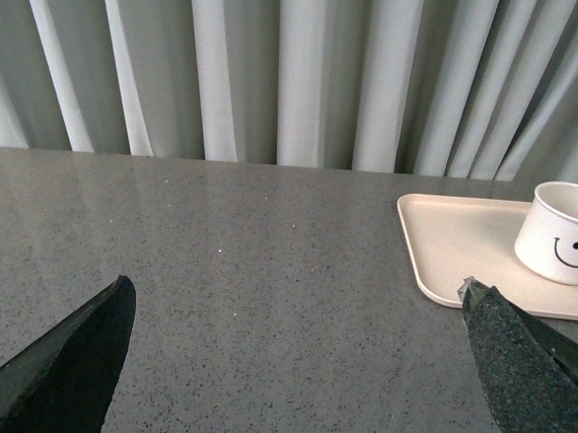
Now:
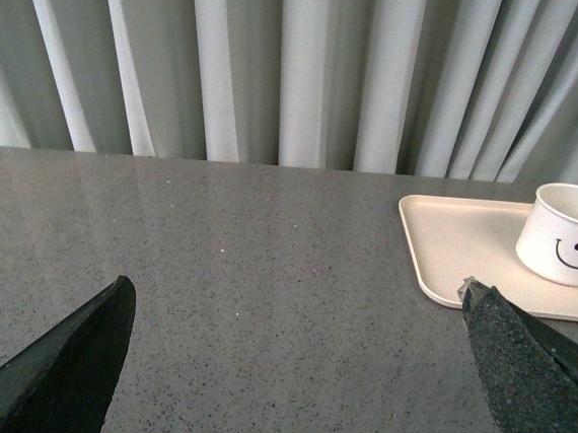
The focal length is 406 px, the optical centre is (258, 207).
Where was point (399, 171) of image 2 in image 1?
[397, 170]
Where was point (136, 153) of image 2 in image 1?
[134, 153]
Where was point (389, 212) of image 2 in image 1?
[388, 211]
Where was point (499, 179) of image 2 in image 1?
[498, 178]
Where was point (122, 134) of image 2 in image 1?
[119, 134]
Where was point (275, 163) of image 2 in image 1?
[273, 163]
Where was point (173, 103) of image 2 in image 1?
[171, 103]
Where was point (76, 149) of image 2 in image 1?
[74, 149]
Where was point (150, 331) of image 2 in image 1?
[147, 331]
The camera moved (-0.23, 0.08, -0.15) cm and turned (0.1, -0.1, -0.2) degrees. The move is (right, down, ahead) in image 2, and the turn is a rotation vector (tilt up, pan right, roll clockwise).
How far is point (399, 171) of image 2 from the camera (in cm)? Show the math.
Match in image 1: (397, 170)
Lens distortion: small
Corrected for the turn = (397, 170) rotated by (-0.1, 0.1, 0.2) degrees = (398, 171)
Shift in x = 398 - 399 = -1 px, too small to triangulate
Depth by eye ≈ 71.9 cm
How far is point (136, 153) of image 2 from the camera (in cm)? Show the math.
Match in image 1: (134, 153)
Lens distortion: small
Corrected for the turn = (134, 153) rotated by (-0.1, 0.1, 0.2) degrees = (135, 153)
Shift in x = 135 - 136 = -1 px, too small to triangulate
Depth by eye ≈ 73.6 cm
